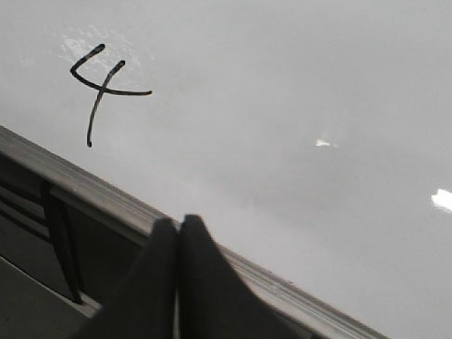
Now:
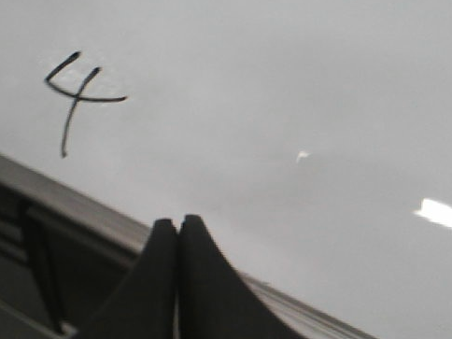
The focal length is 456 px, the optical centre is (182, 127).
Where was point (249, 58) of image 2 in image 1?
[282, 56]
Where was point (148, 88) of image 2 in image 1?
[176, 82]
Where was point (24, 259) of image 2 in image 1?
[46, 235]
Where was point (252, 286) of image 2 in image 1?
[274, 285]
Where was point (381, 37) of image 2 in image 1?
[424, 42]
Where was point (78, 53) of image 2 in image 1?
[103, 45]
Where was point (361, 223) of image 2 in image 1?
[391, 231]
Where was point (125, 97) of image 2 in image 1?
[151, 91]
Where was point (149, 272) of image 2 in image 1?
on the gripper
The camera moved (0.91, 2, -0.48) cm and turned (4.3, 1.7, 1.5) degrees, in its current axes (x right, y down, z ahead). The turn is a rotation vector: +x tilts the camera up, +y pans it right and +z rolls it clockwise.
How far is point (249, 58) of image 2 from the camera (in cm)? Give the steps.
In image 1: (282, 56)
Lens distortion: small
Without the rotation = (282, 56) rotated by (-4.3, -1.7, -1.5) degrees = (266, 89)
Shift in y = 89 - 58 = 31 px
Pixels from centre = 89 - 127 = -38 px
Depth = (focal length * move down - pixels from centre * move ahead) / shift = (456 * 2 - (-38) * (-0.48)) / 31 = (912 - 18.24) / 31 = 893.76 / 31 = 28.8 cm
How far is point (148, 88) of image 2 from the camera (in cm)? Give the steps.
In image 1: (176, 82)
Lens distortion: small
Without the rotation = (176, 82) rotated by (-4.3, -1.7, -1.5) degrees = (162, 117)
Shift in y = 117 - 88 = 29 px
Pixels from centre = 117 - 127 = -10 px
Depth = (focal length * move down - pixels from centre * move ahead) / shift = (456 * 2 - (-10) * (-0.48)) / 29 = (912 - 4.8) / 29 = 907.2 / 29 = 31.3 cm
